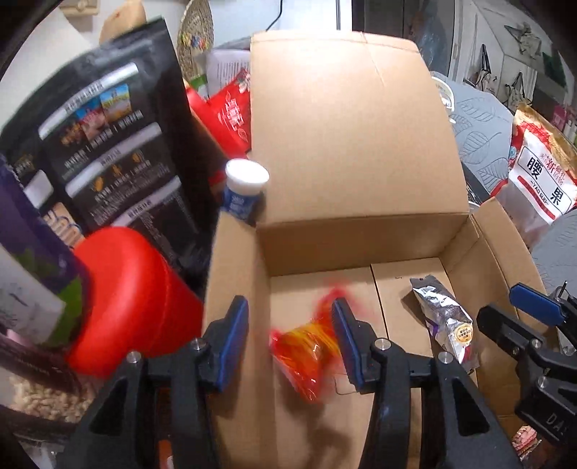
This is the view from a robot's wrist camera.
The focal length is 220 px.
Input: Let me know the depth of the open cardboard box at [360, 245]. In centimeters, please. Tell me briefly.
Output: Close to 21.7 centimeters.
Input: Which object has the greater depth, the white-capped tube at [245, 188] or the red-lidded jar at [133, 288]? Answer in a sentence.
Output: My answer is the white-capped tube.
Input: Which one is more distant from the lens: the surface at [397, 170] or the surface at [169, 371]? Tell me briefly.
Output: The surface at [397, 170], by depth.
Input: Determine whether the silver packet at [443, 320] is located at a distance greater than 9 centimeters from the camera.
Output: yes
Input: So how far away from us is the surface at [271, 294] in this picture? In centimeters, please. Tell me briefly.
Output: About 23.9 centimeters.
Input: Which is closer: the surface at [199, 264], the surface at [346, 403]? Tell me briefly.
Output: Should be the surface at [346, 403].
Input: How much distance separates the camera from the surface at [234, 227]? In centimeters, please. Answer in a sentence.
Output: It's 16.1 centimeters away.
